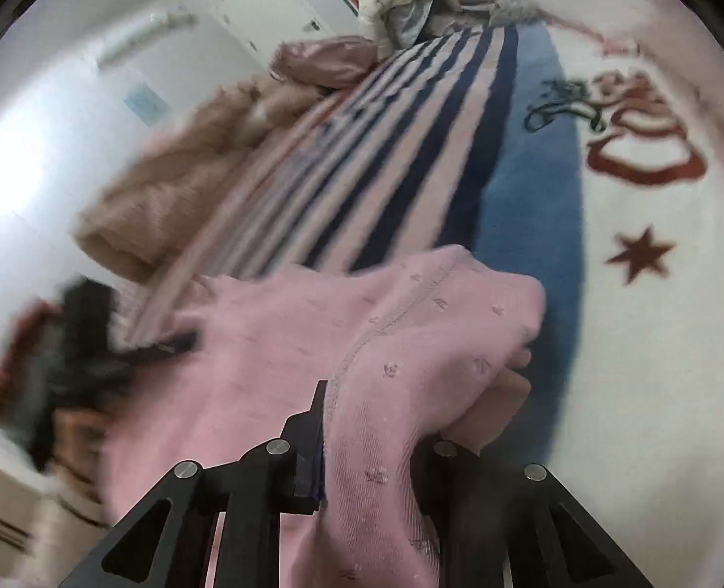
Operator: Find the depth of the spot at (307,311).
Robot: 18.2 centimetres.
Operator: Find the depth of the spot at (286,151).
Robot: 57.5 centimetres.
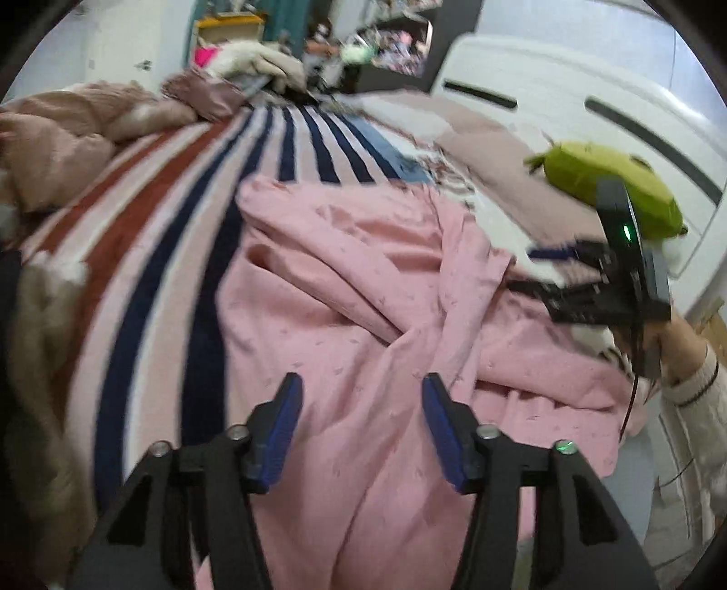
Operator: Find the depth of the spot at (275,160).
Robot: 46.7 centimetres.
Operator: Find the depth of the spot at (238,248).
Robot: 26.0 centimetres.
